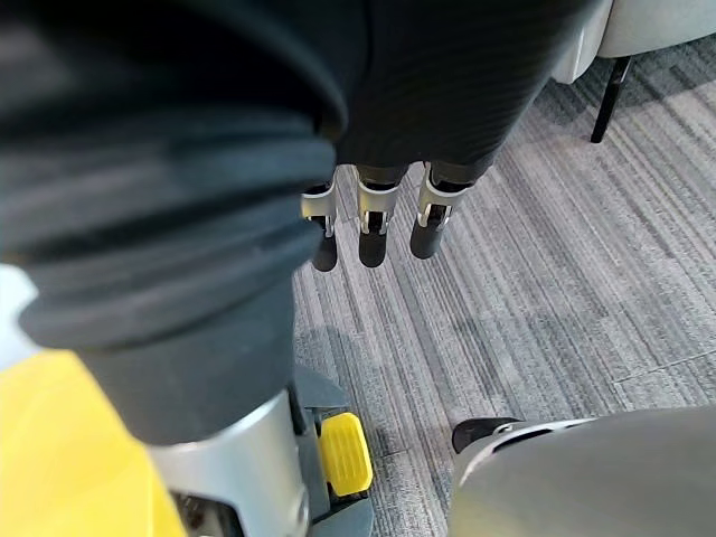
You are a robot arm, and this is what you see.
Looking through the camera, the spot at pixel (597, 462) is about 3 inches away.
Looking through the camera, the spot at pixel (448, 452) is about 21 inches away.
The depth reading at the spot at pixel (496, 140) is 3 inches.
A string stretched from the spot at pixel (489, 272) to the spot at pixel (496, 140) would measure 22 inches.
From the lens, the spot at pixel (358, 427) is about 22 inches away.
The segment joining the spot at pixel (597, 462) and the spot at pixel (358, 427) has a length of 20 inches.
